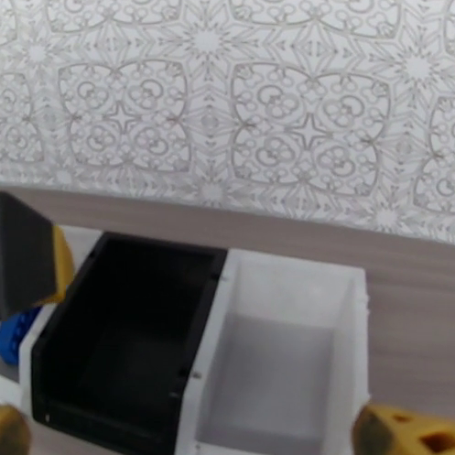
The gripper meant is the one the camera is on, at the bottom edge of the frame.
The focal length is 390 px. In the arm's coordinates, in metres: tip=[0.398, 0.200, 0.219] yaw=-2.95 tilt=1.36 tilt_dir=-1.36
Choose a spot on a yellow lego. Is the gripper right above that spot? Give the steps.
Yellow lego: pixel (62, 260)
Spot straight below the gripper: below the picture
Offset right in the picture: about -0.076 m
Offset up in the picture: about 0.108 m
Picture right, in the arm's axes = (cos(yaw), sin(yaw)) = (cos(-2.95), sin(-2.95)) = (-0.982, -0.190)
Picture up, in the arm's axes = (-sin(yaw), cos(yaw)) = (0.190, -0.982)
Move = offset right * picture right + offset up * picture up = -0.076 * (-0.982, -0.190) + 0.108 * (0.190, -0.982) = (0.095, -0.092) m
Goal = tip + move = (0.398, 0.200) + (0.095, -0.092) = (0.493, 0.108) m
Distance to move = sqrt(0.095^2 + (-0.092)^2) = 0.132 m
Lined up (within 0.02 m)? 0.132 >= 0.02, so no
